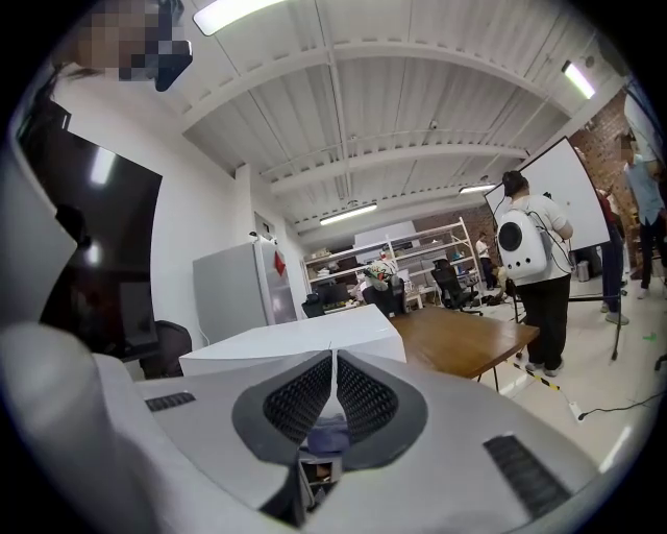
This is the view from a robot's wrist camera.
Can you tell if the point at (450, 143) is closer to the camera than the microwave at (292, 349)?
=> No.
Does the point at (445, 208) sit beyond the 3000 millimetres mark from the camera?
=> Yes.
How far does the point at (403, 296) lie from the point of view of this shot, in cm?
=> 183.5
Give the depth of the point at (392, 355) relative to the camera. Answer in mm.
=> 179
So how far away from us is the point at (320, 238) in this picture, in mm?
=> 3950
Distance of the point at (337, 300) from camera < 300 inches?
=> Yes.
